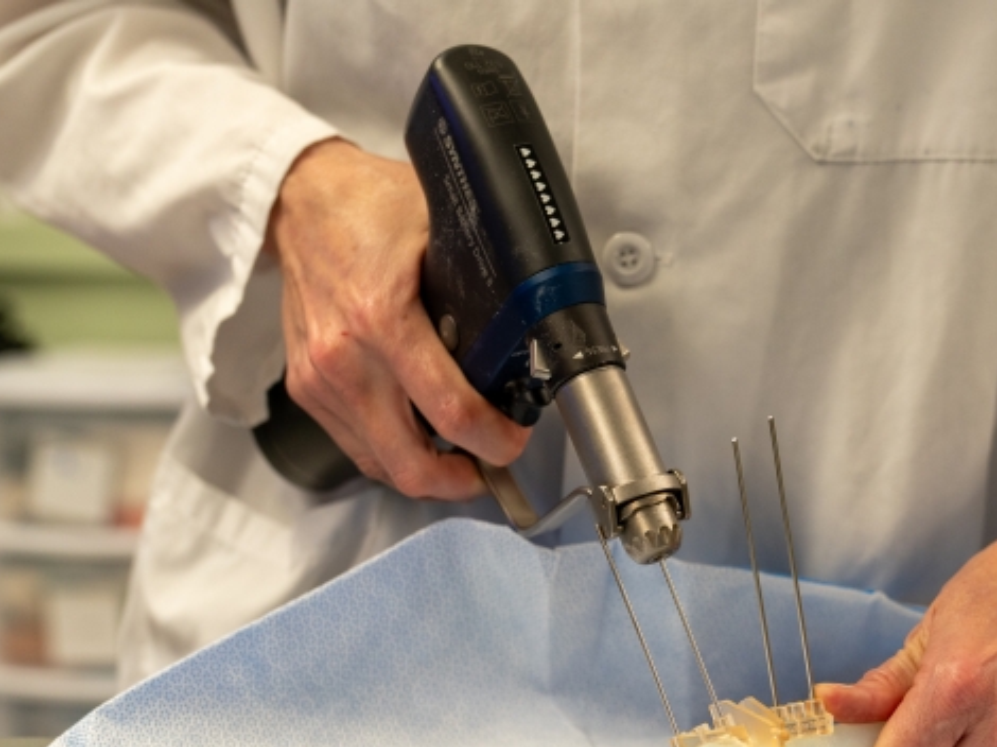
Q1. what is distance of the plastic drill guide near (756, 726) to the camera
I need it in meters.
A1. 0.749 m

